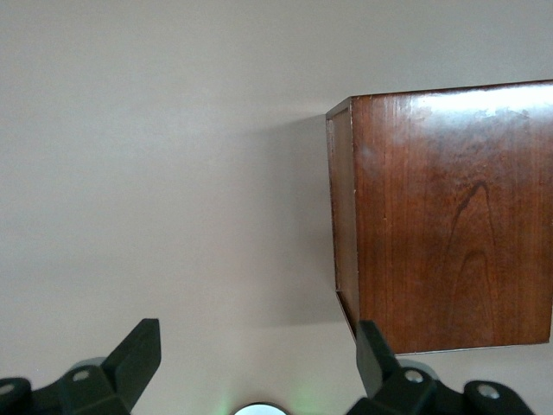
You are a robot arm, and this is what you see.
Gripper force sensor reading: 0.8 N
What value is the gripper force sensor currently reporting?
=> The gripper force sensor is reporting 0.8 N.
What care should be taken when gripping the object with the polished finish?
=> Grip gently to avoid scratching it.
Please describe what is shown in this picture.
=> A glossy reddish-brown wooden box-like object stands out against a plain pale surface, with two black gripper fingers and part of a bright round shape visible along the bottom edge.
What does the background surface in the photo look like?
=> It is a plain, pale, off-white or greyish surface.
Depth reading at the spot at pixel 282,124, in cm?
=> 60.8
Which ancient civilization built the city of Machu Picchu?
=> The Inca civilization.
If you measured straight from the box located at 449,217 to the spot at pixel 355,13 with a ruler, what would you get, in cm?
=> 39.0
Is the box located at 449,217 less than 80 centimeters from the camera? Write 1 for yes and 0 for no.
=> 1
